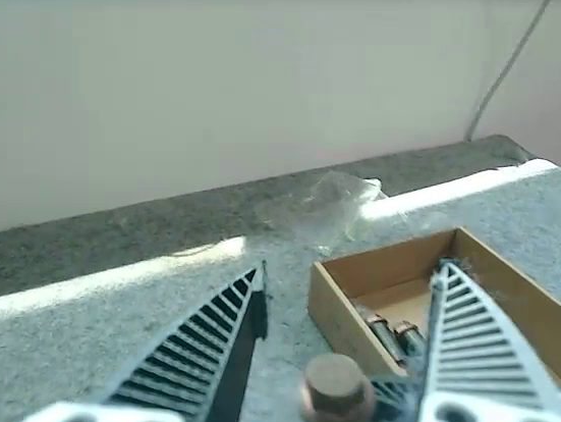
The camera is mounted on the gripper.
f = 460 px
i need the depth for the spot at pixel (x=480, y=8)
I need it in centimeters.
57.7 centimeters
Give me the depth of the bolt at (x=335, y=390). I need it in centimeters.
11.8 centimeters
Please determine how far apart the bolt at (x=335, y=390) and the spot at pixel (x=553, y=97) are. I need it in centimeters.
80.0 centimeters
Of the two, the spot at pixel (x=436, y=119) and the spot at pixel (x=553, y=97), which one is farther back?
The spot at pixel (x=553, y=97)
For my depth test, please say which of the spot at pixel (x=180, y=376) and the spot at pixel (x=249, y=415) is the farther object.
The spot at pixel (x=249, y=415)
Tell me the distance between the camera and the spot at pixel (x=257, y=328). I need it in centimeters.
12.4 centimeters
